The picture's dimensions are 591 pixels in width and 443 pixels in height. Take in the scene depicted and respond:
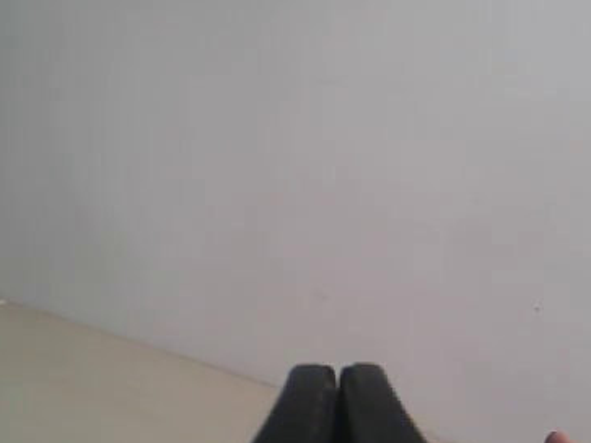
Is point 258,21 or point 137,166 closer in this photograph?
point 258,21

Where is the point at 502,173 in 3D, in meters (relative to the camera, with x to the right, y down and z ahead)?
(0.192, -0.045, 0.736)

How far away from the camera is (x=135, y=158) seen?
985 mm

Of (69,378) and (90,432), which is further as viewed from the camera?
(69,378)

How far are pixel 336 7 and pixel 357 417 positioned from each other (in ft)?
2.41

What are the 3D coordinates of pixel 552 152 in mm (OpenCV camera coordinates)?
(230, -62, 706)

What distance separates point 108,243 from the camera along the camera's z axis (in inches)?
41.15

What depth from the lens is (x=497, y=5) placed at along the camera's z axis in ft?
2.31

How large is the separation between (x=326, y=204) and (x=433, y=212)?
0.405 ft

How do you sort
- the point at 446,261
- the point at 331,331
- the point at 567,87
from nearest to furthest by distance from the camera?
the point at 567,87 < the point at 446,261 < the point at 331,331

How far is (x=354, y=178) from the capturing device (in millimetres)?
824

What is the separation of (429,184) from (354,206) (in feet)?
0.29

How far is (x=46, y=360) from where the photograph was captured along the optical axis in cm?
99.3

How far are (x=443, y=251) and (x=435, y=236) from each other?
1.6 centimetres

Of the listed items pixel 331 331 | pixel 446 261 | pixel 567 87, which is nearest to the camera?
pixel 567 87

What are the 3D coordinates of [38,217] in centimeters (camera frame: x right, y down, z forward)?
(-34.6, -0.6, 110.6)

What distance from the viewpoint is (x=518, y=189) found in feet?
2.40

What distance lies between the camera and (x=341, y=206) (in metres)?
0.84

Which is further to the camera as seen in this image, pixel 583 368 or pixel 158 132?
pixel 158 132

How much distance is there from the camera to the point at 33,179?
1.09 metres

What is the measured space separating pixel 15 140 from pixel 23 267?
0.18 m

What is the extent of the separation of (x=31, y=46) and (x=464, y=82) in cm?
58.5

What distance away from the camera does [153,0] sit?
915 millimetres
